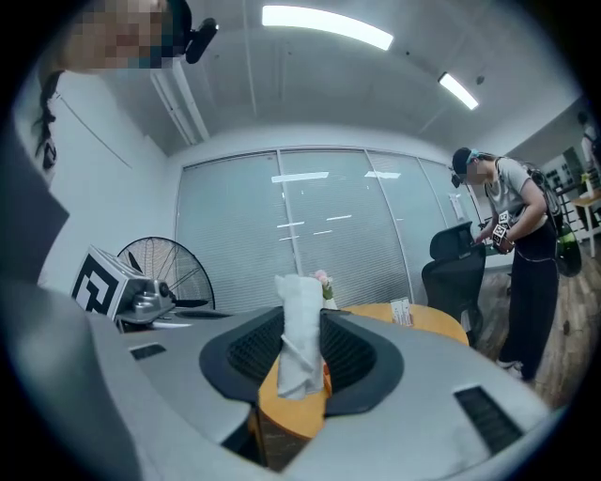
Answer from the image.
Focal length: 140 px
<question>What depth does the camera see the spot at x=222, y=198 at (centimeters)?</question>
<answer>129</answer>
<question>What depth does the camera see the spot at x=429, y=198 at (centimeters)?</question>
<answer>168</answer>
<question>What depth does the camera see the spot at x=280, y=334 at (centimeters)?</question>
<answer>10</answer>
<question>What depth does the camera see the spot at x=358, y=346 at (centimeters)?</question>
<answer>6</answer>
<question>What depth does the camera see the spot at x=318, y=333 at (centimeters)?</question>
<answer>10</answer>
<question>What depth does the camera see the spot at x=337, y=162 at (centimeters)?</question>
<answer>157</answer>
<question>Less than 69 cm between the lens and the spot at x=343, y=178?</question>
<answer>no</answer>
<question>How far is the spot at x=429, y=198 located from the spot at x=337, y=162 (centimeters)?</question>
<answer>156</answer>
